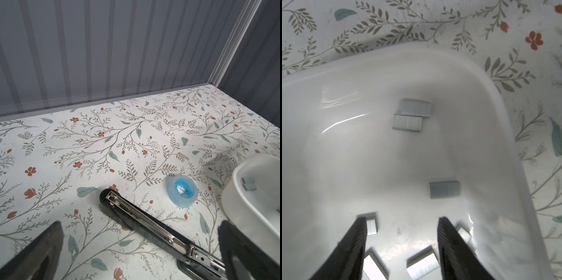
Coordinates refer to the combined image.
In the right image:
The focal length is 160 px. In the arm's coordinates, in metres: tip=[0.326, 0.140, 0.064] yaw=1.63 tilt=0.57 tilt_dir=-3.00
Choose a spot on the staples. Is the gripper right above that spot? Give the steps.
Staples: at (414, 108)
Where the gripper would land: (403, 200)
Offset right in the image ≈ 0.010 m
Offset up in the image ≈ 0.080 m
Image right, in the arm's axes = (cos(yaw), sin(yaw)) = (cos(1.63), sin(1.63)) = (-0.059, 0.998)
Image up, in the arm's axes = (-sin(yaw), cos(yaw)) = (-0.998, -0.059)
Move = offset right × image right + offset up × image up = 0.010 × (-0.059, 0.998) + 0.080 × (-0.998, -0.059) = (-0.080, 0.005) m
New position = tip + move = (0.326, 0.140) + (-0.080, 0.005) = (0.246, 0.145) m
Length of the move = √((-0.080)² + 0.005²) = 0.080 m
Lined up (within 0.02 m)? 0.080 ≥ 0.02, so no
